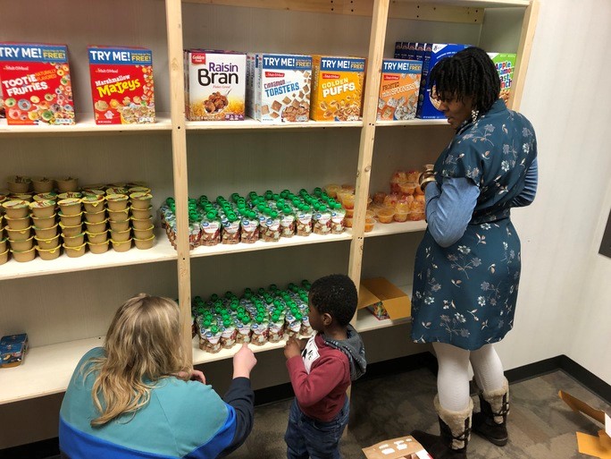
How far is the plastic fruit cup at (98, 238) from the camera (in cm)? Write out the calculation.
Edge pixels: (87, 237), (107, 237)
Real size ≈ 7.6 cm
Size in the image = 107 - 87 = 20 px
Focal length ≈ 480 px
Depth = focal length × real size / size in the image = 480 × 7.6 / 20 = 182.4 cm
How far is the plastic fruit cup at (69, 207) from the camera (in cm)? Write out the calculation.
Edge pixels: (57, 204), (81, 204)
Real size ≈ 8.5 cm
Size in the image = 81 - 57 = 24 px
Depth = focal length × real size / size in the image = 480 × 8.5 / 24 = 170.0 cm
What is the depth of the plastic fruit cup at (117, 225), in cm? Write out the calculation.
Edge pixels: (109, 226), (129, 224)
Real size ≈ 7.6 cm
Size in the image = √((129 - 109)² + (226 - 224)²) = 20 px
Depth = focal length × real size / size in the image = 480 × 7.6 / 20 = 182.4 cm
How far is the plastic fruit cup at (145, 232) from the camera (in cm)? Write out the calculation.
Edge pixels: (133, 234), (153, 231)
Real size ≈ 7.7 cm
Size in the image = √((153 - 133)² + (234 - 231)²) = 20 px
Depth = focal length × real size / size in the image = 480 × 7.7 / 20 = 184.8 cm
